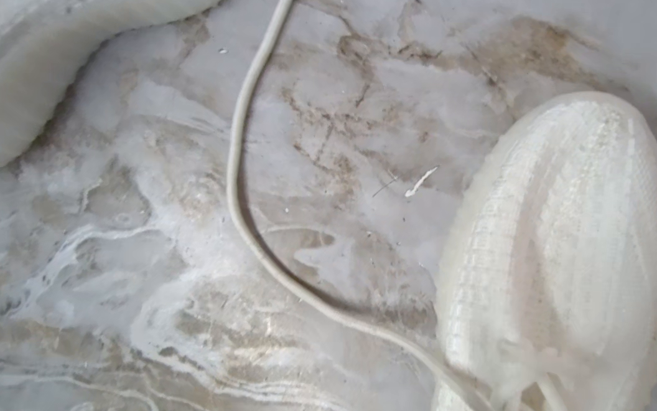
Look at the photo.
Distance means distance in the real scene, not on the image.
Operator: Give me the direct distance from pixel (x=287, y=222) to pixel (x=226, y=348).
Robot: 66 mm
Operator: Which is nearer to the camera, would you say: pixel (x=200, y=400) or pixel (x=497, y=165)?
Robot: Pixel (x=497, y=165)
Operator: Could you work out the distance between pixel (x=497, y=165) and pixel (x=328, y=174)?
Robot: 79 mm
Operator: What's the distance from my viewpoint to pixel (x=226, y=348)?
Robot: 214 mm
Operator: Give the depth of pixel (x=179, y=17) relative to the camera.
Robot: 219 mm
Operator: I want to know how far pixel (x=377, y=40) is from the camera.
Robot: 197 mm
